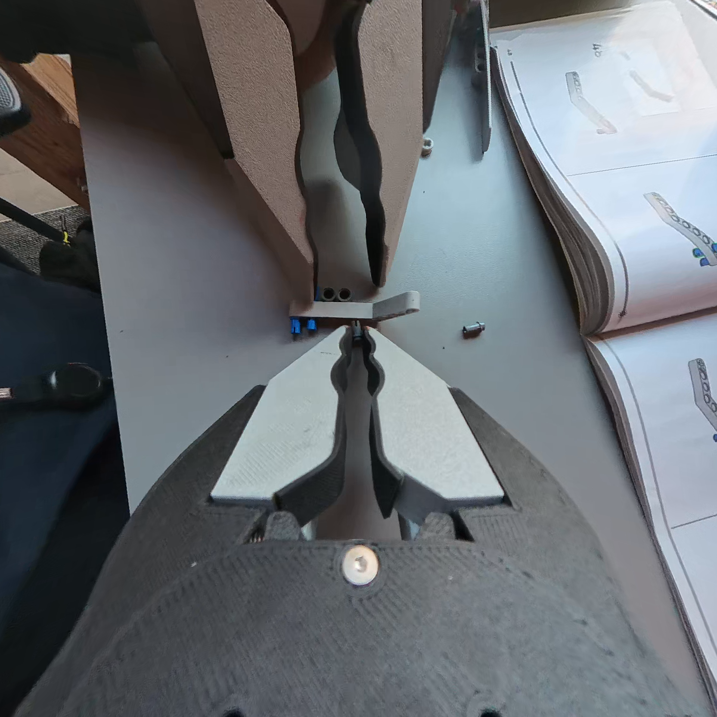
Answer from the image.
How much distance lies between the open instruction booklet located at 640,194 and the dark grey two-hole connector located at 336,294, point to point? No need to be exact. -> 158 millimeters
Estimate depth: the open instruction booklet located at 640,194. No need to be exact. -> 149 millimeters
depth of the bent light-grey lego beam located at 351,310
No need to be exact. -> 152 millimeters
Which object lies further away from the lens, the loose grey pin located at 473,328 or the point at 226,81? -> the loose grey pin located at 473,328
From the camera's point of view, how much farther is the point at 38,343 than the dark grey two-hole connector located at 336,294? No need to be exact. -> 51 millimeters
Of the point at 405,419 and the point at 275,266, which lies nearer to the camera? -> the point at 405,419
From where the camera is, is the point at 433,67 the more distant one compared to the point at 358,497? -> no
